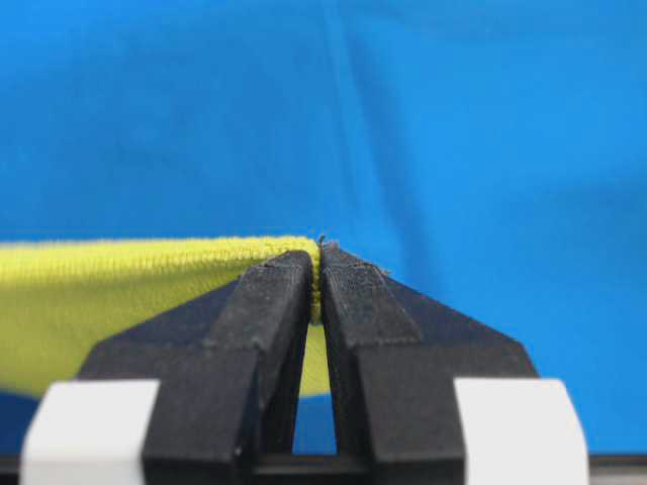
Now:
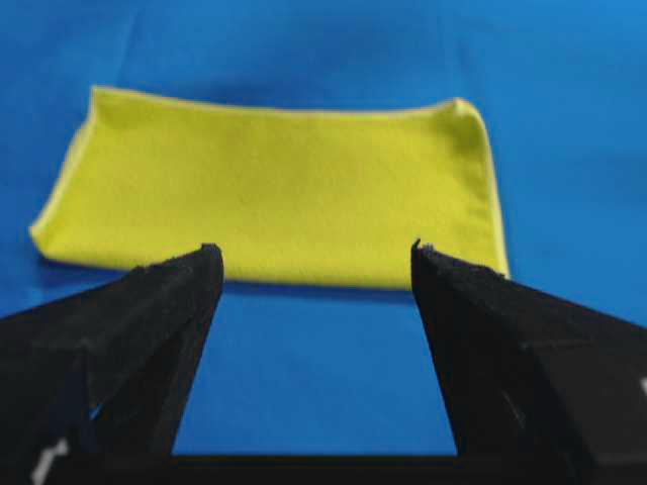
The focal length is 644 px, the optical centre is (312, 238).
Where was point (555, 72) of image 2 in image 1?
[426, 34]
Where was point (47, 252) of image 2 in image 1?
out of view
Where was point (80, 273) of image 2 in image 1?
out of view
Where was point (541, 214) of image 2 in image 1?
[442, 289]
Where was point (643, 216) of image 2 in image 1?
[579, 257]
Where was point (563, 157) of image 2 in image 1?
[458, 182]
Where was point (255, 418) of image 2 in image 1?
out of view
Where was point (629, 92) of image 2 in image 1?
[533, 44]
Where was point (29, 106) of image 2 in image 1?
out of view
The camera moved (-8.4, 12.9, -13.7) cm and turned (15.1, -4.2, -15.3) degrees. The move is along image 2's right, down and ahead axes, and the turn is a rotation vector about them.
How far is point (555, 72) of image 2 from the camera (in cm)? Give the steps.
Match in image 1: (426, 34)
Lens distortion: small
Corrected for the turn = (426, 34) rotated by (-15.1, 4.2, 15.3) degrees = (496, 248)
Disparity in y = 248 - 72 = 176 px
Pixels from centre = 248 - 238 = 10 px
Depth = (focal length * move down - pixels from centre * move ahead) / disparity = (644 * 12.9 - 10 * (-13.7)) / 176 = (8307.6 - (-137)) / 176 = 8444.6 / 176 = 48.0 cm
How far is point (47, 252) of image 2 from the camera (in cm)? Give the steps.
Match in image 1: out of view, so can't triangulate
Depth ≈ 38.9 cm
